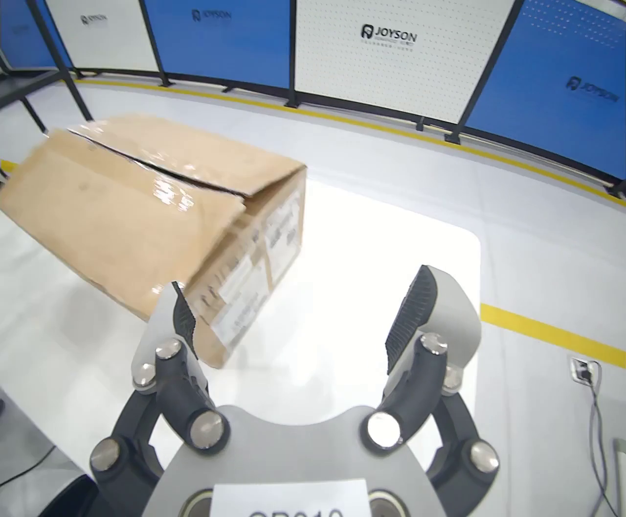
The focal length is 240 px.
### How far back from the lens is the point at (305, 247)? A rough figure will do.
The depth is 0.43 m.

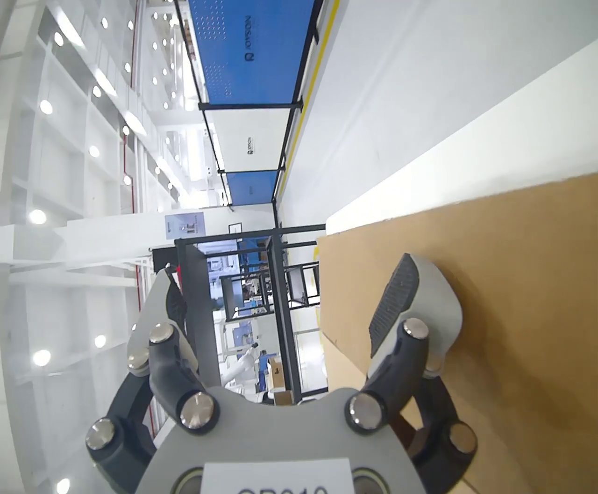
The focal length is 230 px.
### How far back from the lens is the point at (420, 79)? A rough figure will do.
The depth is 0.95 m.

